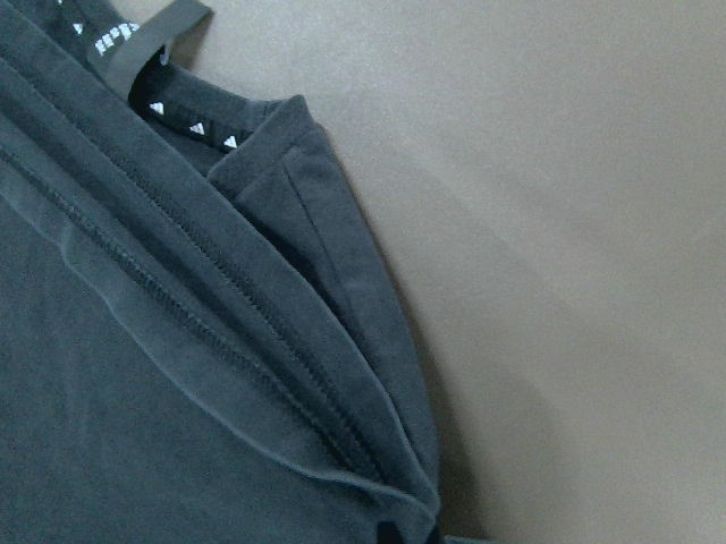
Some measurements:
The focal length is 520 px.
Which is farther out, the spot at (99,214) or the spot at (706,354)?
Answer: The spot at (99,214)
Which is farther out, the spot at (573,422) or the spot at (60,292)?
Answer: The spot at (60,292)
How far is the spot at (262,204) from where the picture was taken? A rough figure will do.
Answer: Roughly 8 in
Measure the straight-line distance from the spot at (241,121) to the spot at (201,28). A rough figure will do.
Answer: Roughly 2 in
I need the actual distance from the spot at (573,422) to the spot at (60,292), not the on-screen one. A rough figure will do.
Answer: Roughly 9 in
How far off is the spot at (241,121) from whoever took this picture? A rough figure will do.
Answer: Roughly 8 in
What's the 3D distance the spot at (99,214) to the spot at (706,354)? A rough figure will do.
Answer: Roughly 9 in
